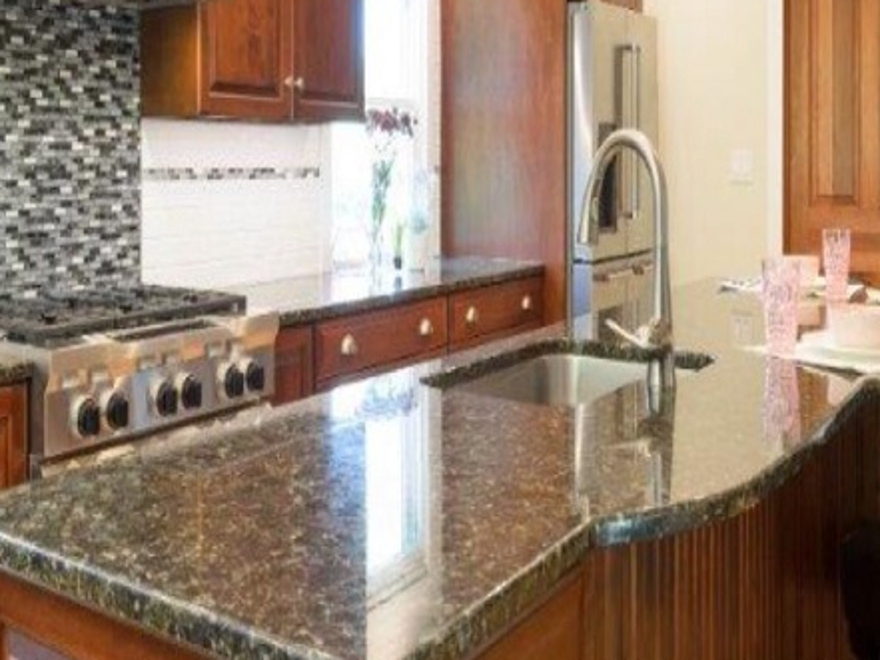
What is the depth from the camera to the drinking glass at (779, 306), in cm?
219.1
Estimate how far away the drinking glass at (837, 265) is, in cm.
254.7
